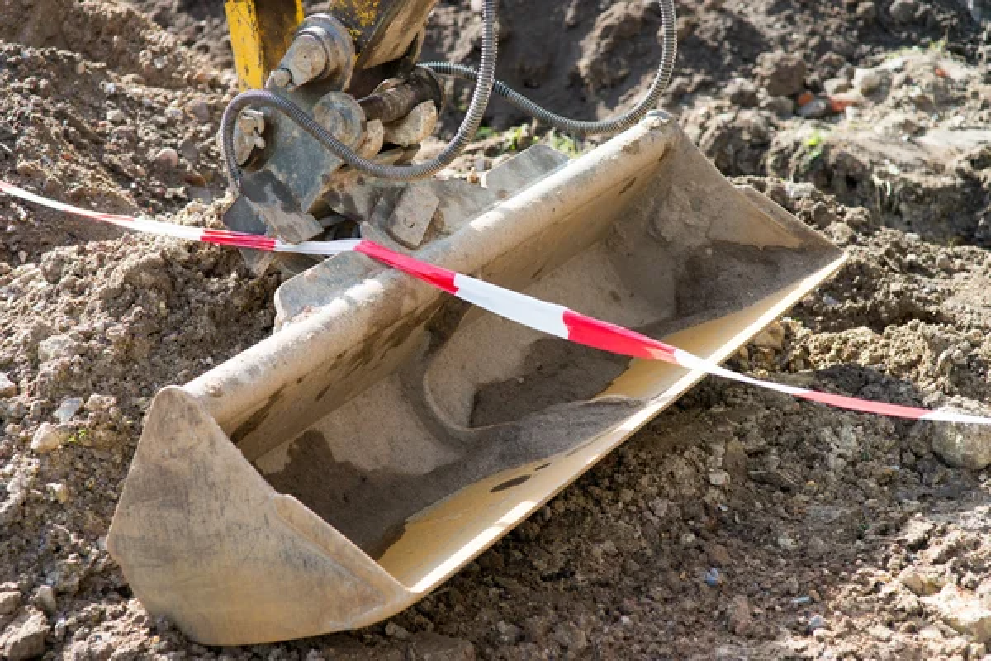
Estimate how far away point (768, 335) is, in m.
4.812
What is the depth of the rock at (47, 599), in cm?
350.8
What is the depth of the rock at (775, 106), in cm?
664.8
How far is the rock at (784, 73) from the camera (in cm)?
675.8
